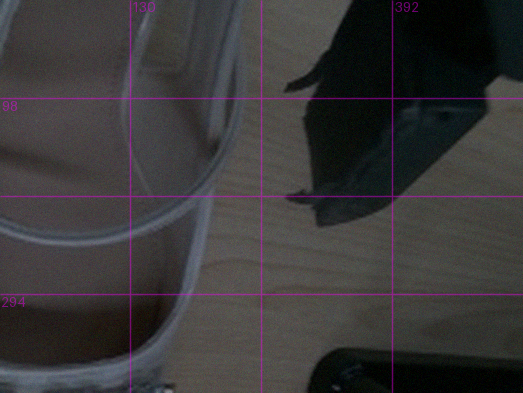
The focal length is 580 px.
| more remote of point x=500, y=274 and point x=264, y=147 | point x=500, y=274 |
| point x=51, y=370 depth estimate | 0.13 meters |
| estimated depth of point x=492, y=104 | 0.25 meters |
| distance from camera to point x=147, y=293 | 0.18 meters |
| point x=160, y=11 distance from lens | 0.17 meters |
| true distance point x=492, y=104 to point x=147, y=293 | 0.16 meters |
